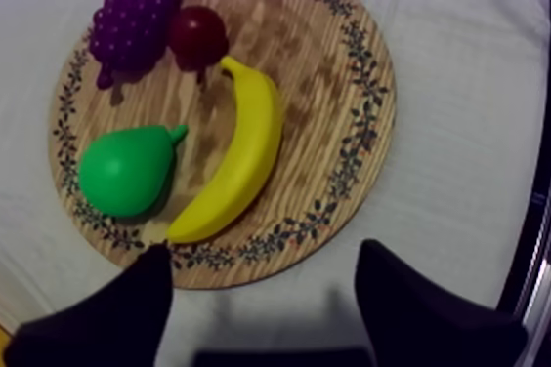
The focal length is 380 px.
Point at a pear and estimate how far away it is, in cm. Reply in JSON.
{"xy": [126, 171], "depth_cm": 27.8}
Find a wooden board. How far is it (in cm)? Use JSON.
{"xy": [321, 117], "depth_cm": 30.4}
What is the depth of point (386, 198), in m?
0.286
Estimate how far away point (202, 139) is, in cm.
33.2
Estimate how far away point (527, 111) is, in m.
0.270
